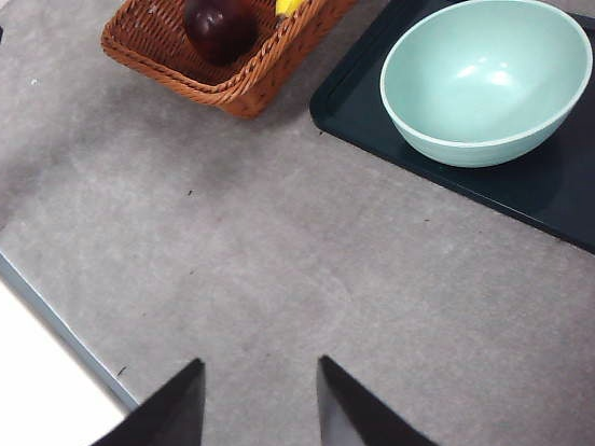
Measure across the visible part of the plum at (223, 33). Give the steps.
Actual size: about 6.7 cm
Edge pixels: (185, 33), (258, 33)
Size in pixels = 258 - 185 = 73 px
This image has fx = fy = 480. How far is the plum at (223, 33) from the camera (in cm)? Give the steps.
Distance from the camera = focal length * actual size / size in pixels = 480 * 6.7 / 73 = 44.1 cm
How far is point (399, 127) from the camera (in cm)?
31.9
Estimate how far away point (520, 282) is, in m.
0.298
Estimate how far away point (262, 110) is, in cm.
43.1
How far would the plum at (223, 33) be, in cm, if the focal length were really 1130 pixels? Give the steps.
Distance from the camera = focal length * actual size / size in pixels = 1130 * 6.7 / 73 = 103.7 cm
